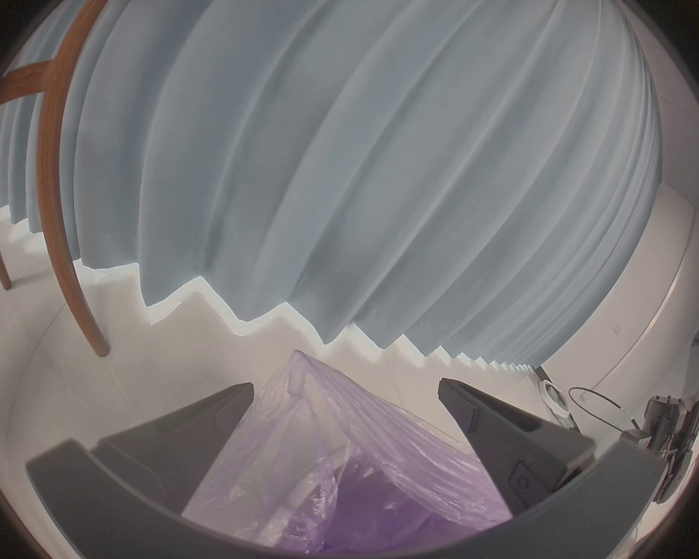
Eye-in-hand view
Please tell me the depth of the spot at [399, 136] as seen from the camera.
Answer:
29.6 cm
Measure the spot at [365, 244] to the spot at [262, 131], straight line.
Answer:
26.7 cm
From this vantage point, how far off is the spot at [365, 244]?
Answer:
37.7 cm
